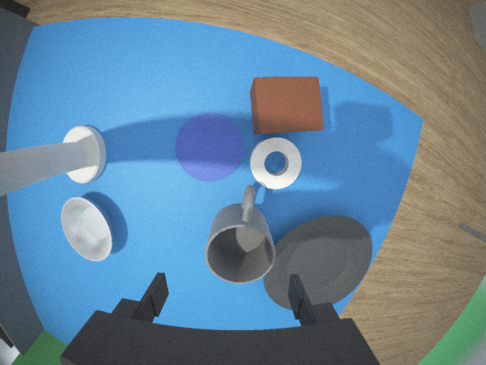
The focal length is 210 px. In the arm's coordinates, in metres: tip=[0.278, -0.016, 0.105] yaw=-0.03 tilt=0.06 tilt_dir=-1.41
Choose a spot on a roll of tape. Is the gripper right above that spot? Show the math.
Roll of tape: pixel (285, 172)
Spot straight below the gripper: (231, 214)
Error right in the picture: about 0.070 m
Error up in the picture: about 0.062 m
Picture right, in the arm's axes = (cos(yaw), sin(yaw)) = (cos(-0.03), sin(-0.03)) = (1.000, -0.030)
Picture up, in the arm's axes = (-sin(yaw), cos(yaw)) = (0.030, 1.000)
Move = error right * picture right + error up * picture up = 0.070 * (1.000, -0.030) + 0.062 * (0.030, 1.000) = (0.072, 0.060) m
Goal = tip + move = (0.278, -0.016) + (0.072, 0.060) = (0.350, 0.044) m
Length of the move = sqrt(0.072^2 + 0.060^2) = 0.094 m
Lined up (within 0.02 m)? 0.094 >= 0.02, so no
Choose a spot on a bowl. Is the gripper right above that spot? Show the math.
Bowl: pixel (87, 228)
Spot straight below the gripper: (231, 214)
Error right in the picture: about -0.258 m
Error up in the picture: about -0.036 m
Picture right, in the arm's axes = (cos(yaw), sin(yaw)) = (cos(-0.03), sin(-0.03)) = (1.000, -0.030)
Picture up, in the arm's axes = (-sin(yaw), cos(yaw)) = (0.030, 1.000)
Move = error right * picture right + error up * picture up = -0.258 * (1.000, -0.030) + (-0.036) * (0.030, 1.000) = (-0.259, -0.028) m
Goal = tip + move = (0.278, -0.016) + (-0.259, -0.028) = (0.019, -0.044) m
Length of the move = sqrt((-0.259)^2 + (-0.028)^2) = 0.261 m
Lined up (within 0.02 m)? 0.261 >= 0.02, so no
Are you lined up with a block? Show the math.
Block: pixel (285, 104)
Spot straight below the gripper: (231, 214)
Error right in the picture: about 0.057 m
Error up in the picture: about 0.141 m
Picture right, in the arm's axes = (cos(yaw), sin(yaw)) = (cos(-0.03), sin(-0.03)) = (1.000, -0.030)
Picture up, in the arm's axes = (-sin(yaw), cos(yaw)) = (0.030, 1.000)
Move = error right * picture right + error up * picture up = 0.057 * (1.000, -0.030) + 0.141 * (0.030, 1.000) = (0.061, 0.139) m
Goal = tip + move = (0.278, -0.016) + (0.061, 0.139) = (0.339, 0.123) m
Length of the move = sqrt(0.061^2 + 0.139^2) = 0.152 m
Lined up (within 0.02 m)? 0.152 >= 0.02, so no
